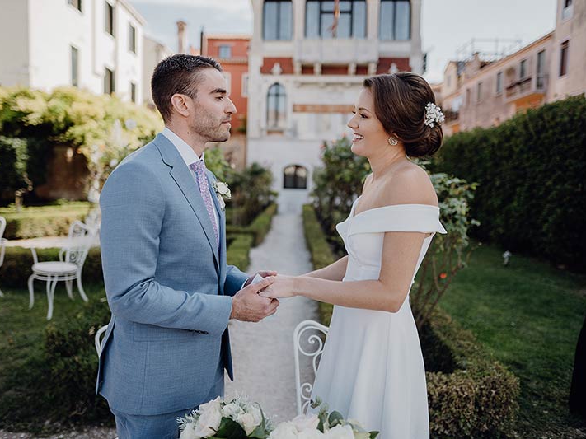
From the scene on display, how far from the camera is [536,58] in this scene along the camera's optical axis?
20.9 meters

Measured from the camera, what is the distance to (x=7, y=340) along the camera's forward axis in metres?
4.81

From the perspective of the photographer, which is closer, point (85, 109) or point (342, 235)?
point (342, 235)

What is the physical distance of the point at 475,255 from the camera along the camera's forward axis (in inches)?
419

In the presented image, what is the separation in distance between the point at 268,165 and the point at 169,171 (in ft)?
72.9

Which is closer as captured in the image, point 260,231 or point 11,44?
point 260,231

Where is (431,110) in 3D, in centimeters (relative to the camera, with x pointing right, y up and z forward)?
(54, 42, 180)

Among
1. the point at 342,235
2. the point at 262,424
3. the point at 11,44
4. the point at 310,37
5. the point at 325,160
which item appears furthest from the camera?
the point at 310,37

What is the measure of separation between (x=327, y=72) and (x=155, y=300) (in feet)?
80.2

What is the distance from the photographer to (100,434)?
320cm

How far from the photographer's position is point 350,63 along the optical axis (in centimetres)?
2378

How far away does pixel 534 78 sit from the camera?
67.1ft

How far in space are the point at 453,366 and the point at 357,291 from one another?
2395mm

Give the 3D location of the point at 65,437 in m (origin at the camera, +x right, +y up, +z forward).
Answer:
(-1.57, -1.51, 3.15)

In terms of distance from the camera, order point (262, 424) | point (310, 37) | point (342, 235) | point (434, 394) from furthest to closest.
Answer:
point (310, 37) → point (434, 394) → point (342, 235) → point (262, 424)

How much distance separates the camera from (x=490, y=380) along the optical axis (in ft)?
10.5

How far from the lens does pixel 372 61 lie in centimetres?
2366

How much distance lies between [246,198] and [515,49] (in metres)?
16.6

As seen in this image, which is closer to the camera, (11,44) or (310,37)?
(11,44)

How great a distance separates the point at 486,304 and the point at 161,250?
6264mm

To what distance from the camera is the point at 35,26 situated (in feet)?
47.6

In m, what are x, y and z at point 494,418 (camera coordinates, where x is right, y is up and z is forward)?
(1.39, -1.38, 3.24)

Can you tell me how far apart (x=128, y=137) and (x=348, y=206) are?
731 centimetres
